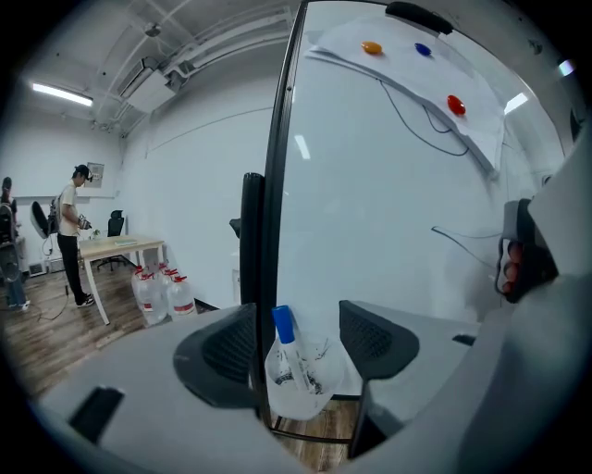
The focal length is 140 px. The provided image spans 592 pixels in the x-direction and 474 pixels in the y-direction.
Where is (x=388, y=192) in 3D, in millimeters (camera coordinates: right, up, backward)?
(84, 41, -114)

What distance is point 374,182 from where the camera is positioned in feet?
0.381

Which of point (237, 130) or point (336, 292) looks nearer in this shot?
point (336, 292)

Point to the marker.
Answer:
(291, 355)

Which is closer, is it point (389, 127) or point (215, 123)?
point (389, 127)

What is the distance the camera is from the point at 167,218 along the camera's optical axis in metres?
1.320

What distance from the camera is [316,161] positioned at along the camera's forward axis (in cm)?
12.5

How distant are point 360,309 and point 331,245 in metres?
0.068

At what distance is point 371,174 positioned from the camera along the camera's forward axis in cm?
11.6

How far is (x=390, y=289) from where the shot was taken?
121 mm

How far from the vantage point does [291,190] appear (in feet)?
0.436

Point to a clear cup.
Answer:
(319, 387)

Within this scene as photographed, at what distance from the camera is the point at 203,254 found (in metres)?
1.194

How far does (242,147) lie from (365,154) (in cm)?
131.8

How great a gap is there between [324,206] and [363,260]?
2.49 inches

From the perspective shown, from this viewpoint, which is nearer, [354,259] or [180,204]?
[354,259]

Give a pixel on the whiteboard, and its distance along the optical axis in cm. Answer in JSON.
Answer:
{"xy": [370, 214], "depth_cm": 12.0}

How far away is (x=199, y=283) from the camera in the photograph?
4.038ft

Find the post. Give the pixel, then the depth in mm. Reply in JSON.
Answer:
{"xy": [273, 186], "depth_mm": 134}

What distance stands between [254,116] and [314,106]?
4.699ft

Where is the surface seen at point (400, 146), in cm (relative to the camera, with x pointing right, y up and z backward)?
(10.2, 8.8, -10.6)
